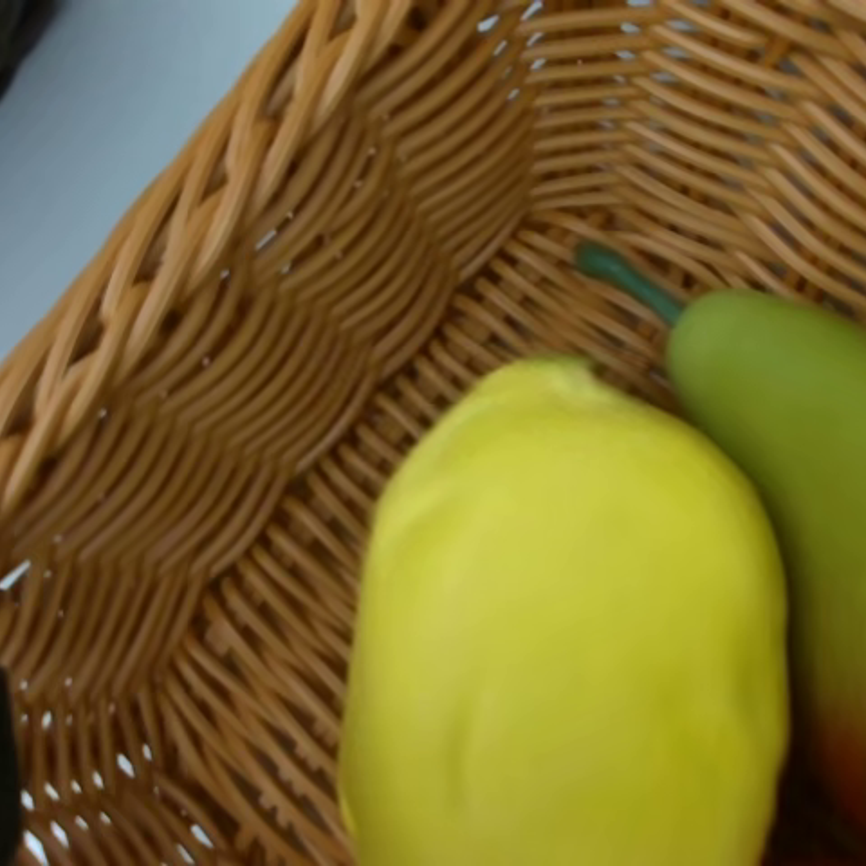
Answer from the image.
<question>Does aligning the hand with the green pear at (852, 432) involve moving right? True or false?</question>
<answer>True</answer>
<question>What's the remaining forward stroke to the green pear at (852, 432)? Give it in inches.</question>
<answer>1.3 inches</answer>
